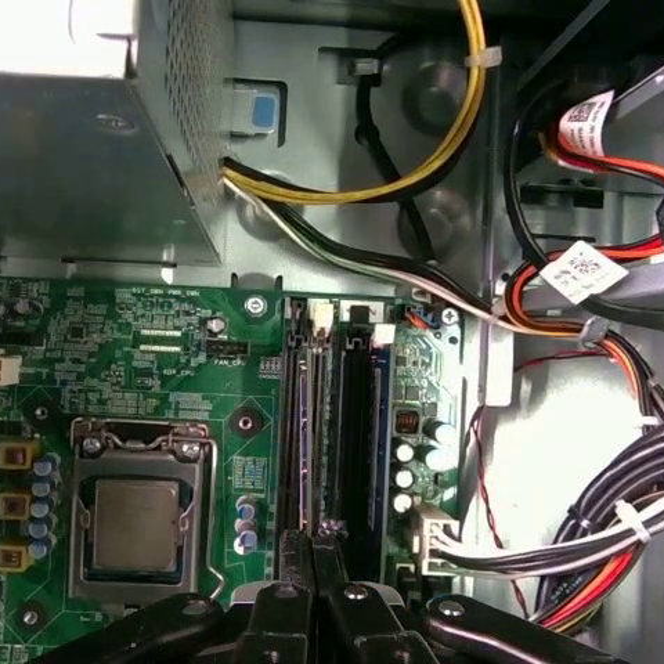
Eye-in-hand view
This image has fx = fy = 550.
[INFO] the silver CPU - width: 3.0 cm
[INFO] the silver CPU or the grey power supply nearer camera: the grey power supply
